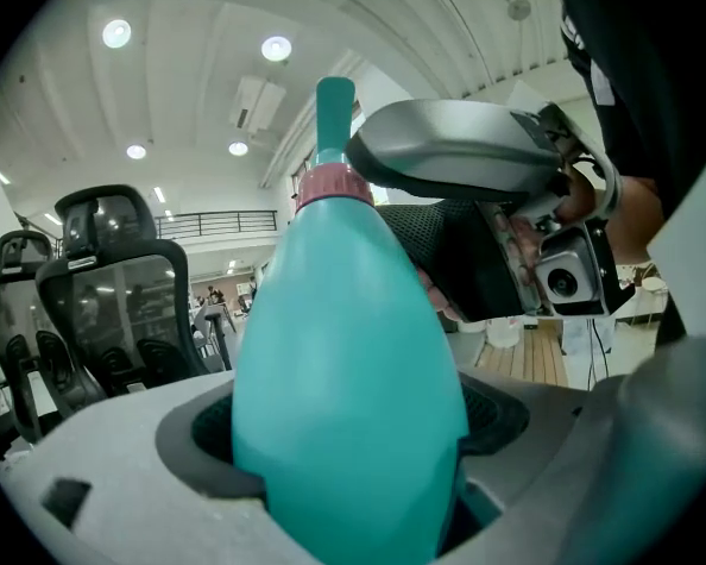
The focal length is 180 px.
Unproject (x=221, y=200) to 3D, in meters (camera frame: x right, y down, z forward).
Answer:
(-3.903, -2.438, 4.349)

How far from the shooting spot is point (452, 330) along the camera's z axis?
166.4 centimetres

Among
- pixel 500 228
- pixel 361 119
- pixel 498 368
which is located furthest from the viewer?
pixel 361 119

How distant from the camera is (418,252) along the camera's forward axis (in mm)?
101

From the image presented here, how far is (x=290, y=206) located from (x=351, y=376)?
5874mm

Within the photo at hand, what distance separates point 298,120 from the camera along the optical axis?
3277mm

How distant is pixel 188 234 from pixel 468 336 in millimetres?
6468

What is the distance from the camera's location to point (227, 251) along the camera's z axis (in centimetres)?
476.7

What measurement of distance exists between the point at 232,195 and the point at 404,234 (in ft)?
20.785

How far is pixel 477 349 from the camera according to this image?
1276mm

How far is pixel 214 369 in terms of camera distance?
0.688 m

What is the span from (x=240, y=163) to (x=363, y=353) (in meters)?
6.636

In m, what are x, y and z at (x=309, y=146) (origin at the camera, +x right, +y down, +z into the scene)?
(-1.158, -3.631, 4.049)

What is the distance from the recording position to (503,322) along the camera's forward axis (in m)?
1.233

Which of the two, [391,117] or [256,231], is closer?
[391,117]

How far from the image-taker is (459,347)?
138.8cm

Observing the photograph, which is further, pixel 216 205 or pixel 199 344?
pixel 216 205

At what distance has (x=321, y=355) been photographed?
5.3cm

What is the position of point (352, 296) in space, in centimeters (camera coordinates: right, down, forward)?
(0.0, 0.5, 6.1)

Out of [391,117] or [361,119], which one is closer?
[391,117]

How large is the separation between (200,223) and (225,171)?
5.585ft

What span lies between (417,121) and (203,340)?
2084mm

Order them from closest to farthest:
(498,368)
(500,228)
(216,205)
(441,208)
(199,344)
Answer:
1. (500,228)
2. (441,208)
3. (498,368)
4. (199,344)
5. (216,205)
